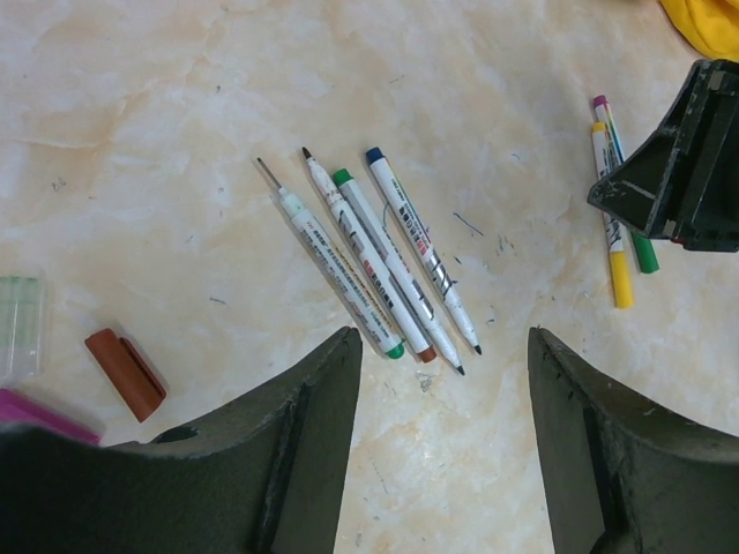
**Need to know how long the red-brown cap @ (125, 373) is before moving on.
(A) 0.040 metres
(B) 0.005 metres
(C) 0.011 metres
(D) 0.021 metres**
(A) 0.040 metres

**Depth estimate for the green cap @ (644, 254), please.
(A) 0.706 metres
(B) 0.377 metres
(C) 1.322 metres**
(B) 0.377 metres

